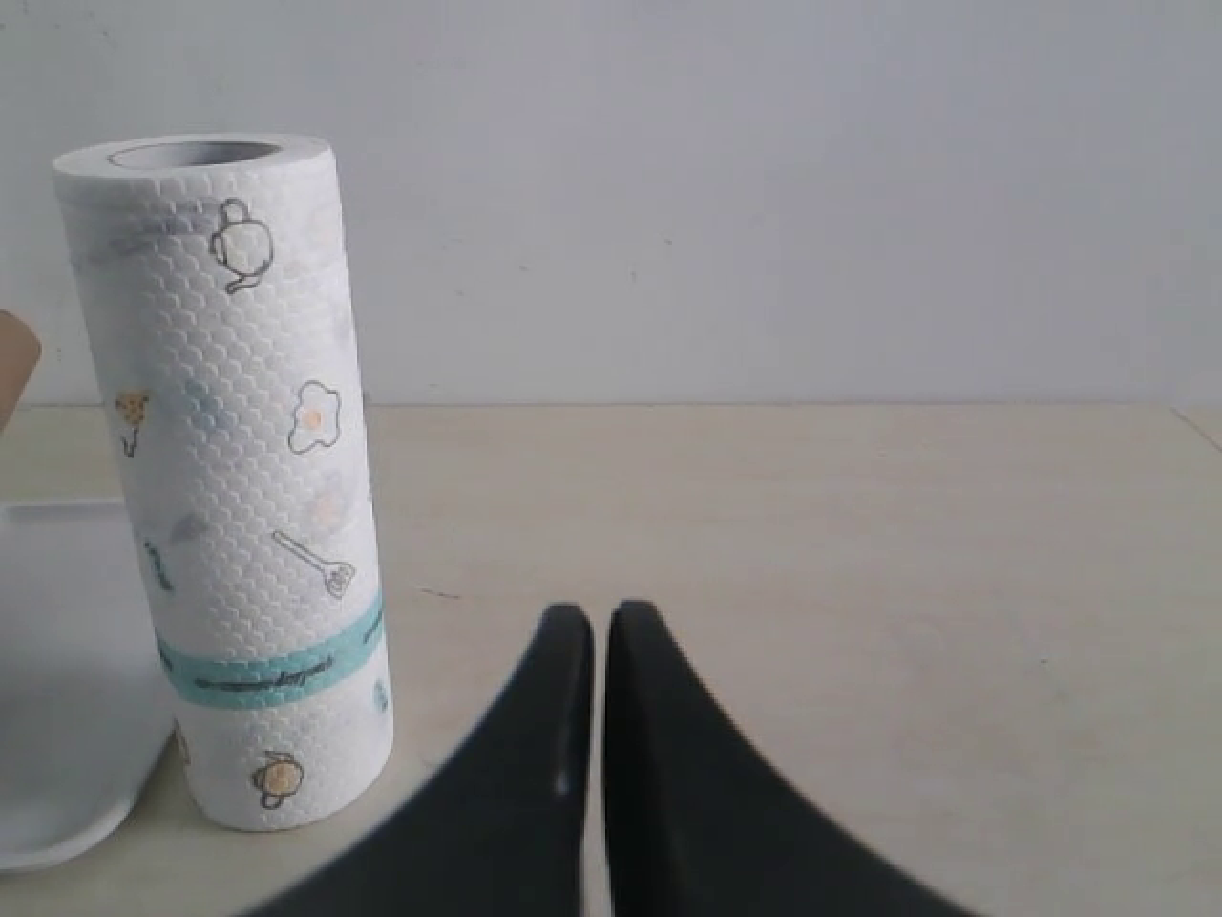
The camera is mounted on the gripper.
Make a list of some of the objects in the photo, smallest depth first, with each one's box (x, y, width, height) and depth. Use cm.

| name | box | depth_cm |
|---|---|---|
| white paper towel roll | [53, 134, 340, 697] | 27.7 |
| white plate | [0, 502, 172, 369] | 41.9 |

